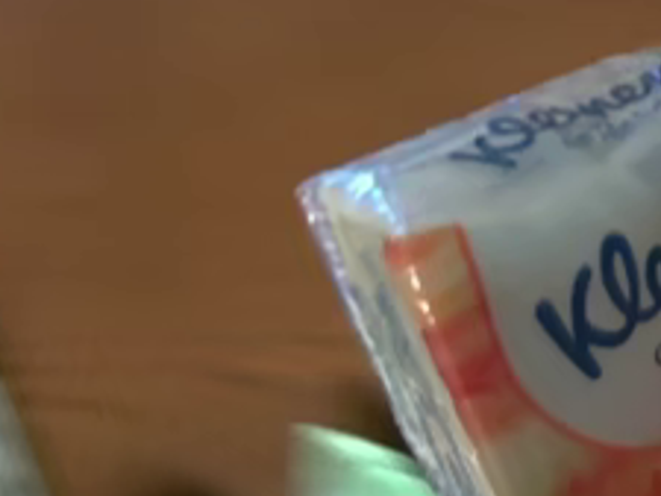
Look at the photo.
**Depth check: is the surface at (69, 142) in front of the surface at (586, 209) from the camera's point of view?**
no

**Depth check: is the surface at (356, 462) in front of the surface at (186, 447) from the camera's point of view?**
yes

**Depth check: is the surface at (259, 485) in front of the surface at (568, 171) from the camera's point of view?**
no

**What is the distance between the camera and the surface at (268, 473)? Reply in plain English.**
44.5 cm or so.

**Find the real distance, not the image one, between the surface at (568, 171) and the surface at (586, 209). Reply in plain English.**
Best guess: 0.4 cm.

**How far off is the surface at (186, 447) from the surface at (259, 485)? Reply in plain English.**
~4.3 cm

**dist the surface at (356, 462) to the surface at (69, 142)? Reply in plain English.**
roughly 21.1 cm

